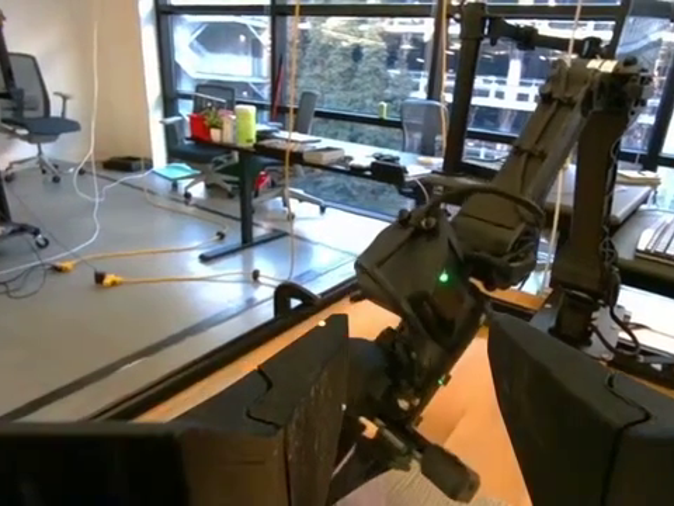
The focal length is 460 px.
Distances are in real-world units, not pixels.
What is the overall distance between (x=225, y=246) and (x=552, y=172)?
10.605ft

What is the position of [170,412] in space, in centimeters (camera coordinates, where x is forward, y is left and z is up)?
(52.3, 18.4, -17.8)

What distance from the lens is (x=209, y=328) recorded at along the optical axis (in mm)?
2409

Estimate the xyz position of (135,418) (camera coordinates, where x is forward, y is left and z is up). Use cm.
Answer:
(51.4, 21.8, -18.0)

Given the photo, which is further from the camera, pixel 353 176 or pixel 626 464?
pixel 353 176

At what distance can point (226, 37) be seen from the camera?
4498mm

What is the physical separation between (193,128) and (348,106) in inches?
59.31

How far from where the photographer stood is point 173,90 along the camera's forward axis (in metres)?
5.027

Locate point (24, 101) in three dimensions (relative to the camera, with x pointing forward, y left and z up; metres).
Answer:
(4.404, 2.819, 1.370)

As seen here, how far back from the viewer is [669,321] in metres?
0.784

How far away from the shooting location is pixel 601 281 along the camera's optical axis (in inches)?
23.71

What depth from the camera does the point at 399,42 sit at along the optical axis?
3576 mm

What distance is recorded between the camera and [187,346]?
87.89 inches

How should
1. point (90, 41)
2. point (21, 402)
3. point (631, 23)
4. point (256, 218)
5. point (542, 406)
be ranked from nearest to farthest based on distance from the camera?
1. point (542, 406)
2. point (631, 23)
3. point (21, 402)
4. point (256, 218)
5. point (90, 41)

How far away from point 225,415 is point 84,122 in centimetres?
563.5

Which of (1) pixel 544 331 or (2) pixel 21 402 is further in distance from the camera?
(2) pixel 21 402

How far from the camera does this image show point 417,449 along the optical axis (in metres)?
0.328

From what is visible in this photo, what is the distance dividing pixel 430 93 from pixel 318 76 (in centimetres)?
107.2

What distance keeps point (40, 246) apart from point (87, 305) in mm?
1035

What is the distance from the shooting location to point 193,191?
462.2 cm

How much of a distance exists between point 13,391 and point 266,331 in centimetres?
174.0

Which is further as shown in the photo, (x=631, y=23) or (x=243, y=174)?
(x=243, y=174)

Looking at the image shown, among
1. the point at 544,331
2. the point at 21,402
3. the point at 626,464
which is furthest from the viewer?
the point at 21,402
